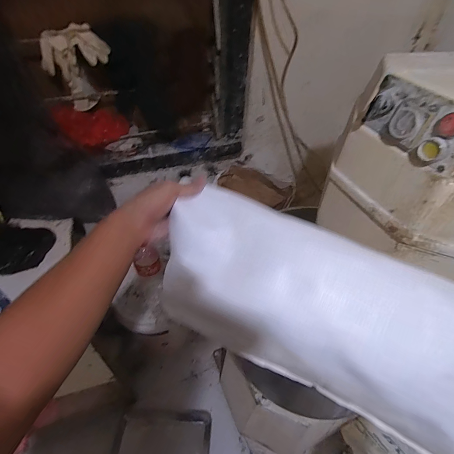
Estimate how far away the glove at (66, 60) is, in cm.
73.6
